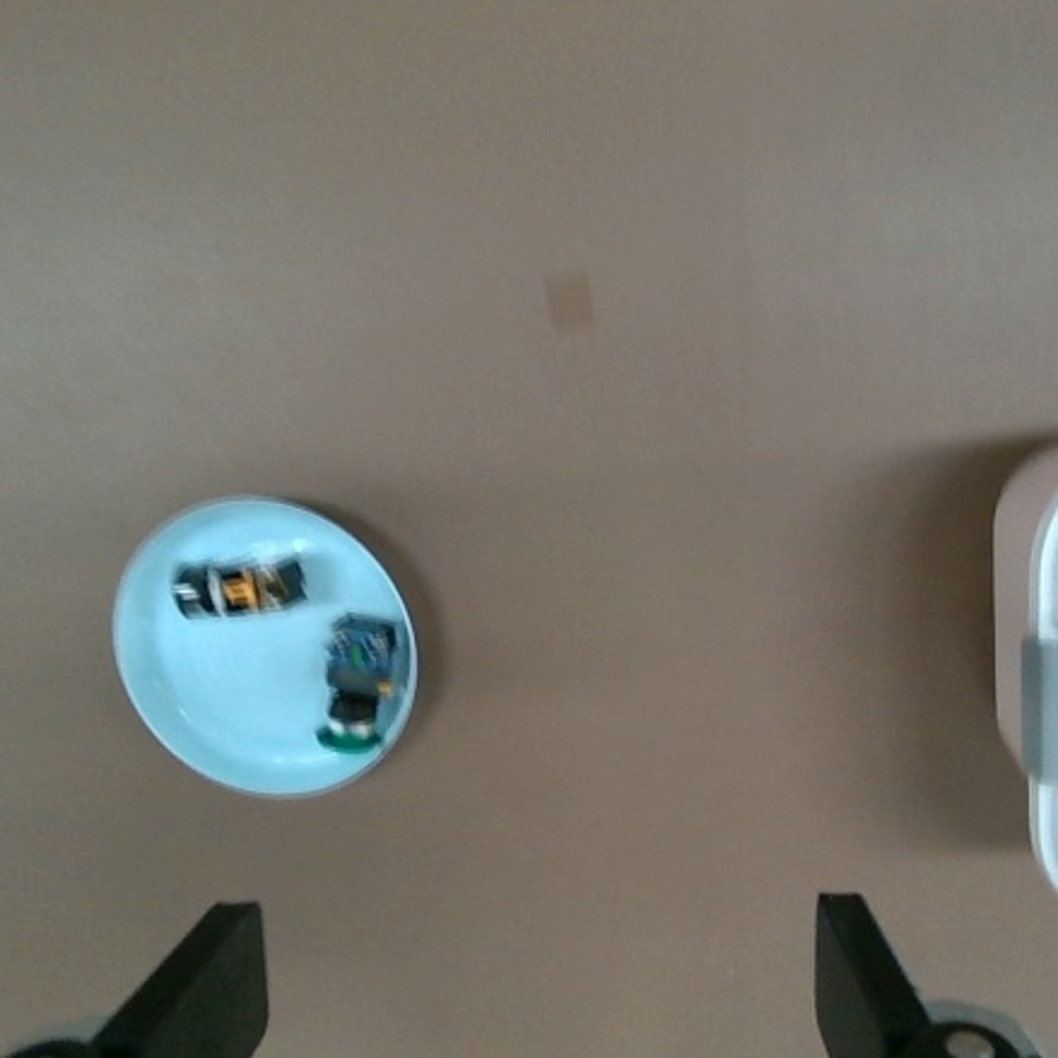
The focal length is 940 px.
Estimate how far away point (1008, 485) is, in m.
0.502
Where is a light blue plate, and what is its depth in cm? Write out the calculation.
Location: (230, 690)
Edge pixels: (116, 648), (415, 648)
Span in pixels = 415 - 116 = 299 px
True span ≈ 18.5 cm
Distance from the camera = focal length × true span / span in pixels = 940 × 18.5 / 299 = 58.2 cm
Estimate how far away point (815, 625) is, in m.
0.553
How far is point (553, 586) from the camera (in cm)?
55.8
